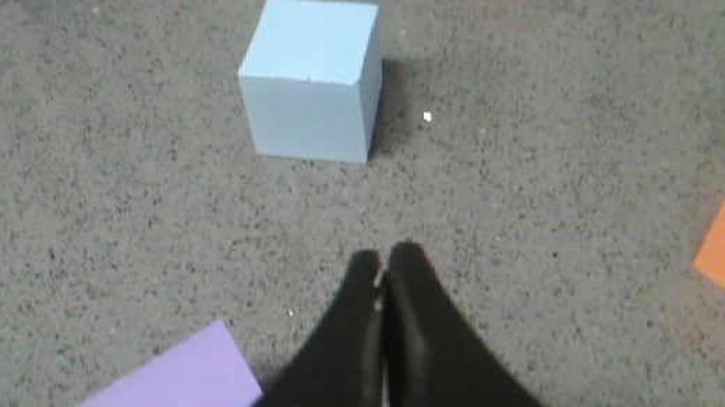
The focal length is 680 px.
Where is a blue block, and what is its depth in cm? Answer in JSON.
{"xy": [311, 66], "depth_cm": 32.5}
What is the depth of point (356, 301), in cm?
9.4
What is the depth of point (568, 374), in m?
0.282
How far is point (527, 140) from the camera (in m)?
0.366
